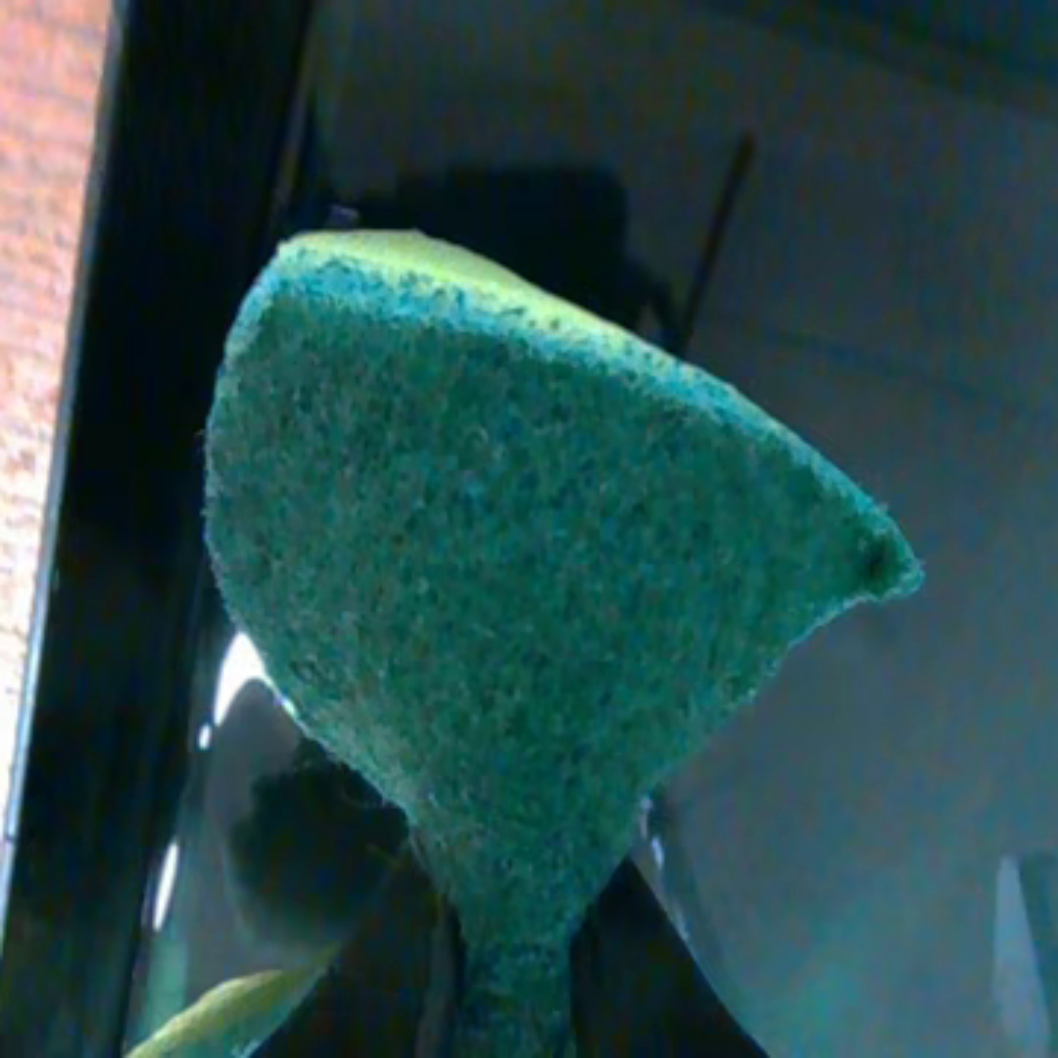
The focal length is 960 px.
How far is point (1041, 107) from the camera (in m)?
0.111
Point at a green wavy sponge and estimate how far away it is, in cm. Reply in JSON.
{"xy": [536, 542], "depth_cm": 7.2}
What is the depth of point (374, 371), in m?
0.071
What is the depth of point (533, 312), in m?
0.072
